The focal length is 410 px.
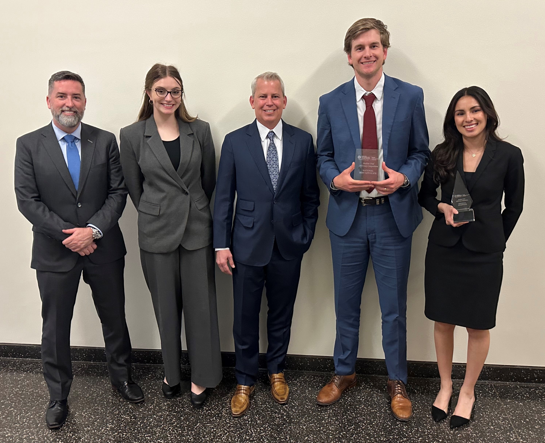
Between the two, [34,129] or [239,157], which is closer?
[239,157]

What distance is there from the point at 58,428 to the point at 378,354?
6.52 feet

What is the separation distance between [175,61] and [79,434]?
7.30ft

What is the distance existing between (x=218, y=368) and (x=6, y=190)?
1884 mm

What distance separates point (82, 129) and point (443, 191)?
2.01 m

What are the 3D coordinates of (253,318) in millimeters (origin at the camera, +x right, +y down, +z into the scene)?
(-113, 582, 2480)

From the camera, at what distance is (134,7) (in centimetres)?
250

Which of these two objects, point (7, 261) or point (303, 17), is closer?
point (303, 17)

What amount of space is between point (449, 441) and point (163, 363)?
169cm

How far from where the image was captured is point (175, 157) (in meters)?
2.27

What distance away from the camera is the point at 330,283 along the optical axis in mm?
2725

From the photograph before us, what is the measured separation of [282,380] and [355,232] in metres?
1.05

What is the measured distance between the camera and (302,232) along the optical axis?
2.37m

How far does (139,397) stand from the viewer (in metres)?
2.53

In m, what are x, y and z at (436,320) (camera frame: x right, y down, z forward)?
(0.90, 0.55, 2.28)

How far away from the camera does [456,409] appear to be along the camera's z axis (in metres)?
2.34

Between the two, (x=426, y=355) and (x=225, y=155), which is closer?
(x=225, y=155)

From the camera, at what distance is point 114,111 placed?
264 centimetres

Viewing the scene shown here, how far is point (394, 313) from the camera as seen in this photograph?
234 centimetres

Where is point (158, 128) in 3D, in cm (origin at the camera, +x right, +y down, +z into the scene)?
(-63, -52, 230)

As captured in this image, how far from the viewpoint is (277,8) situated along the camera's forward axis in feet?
7.93
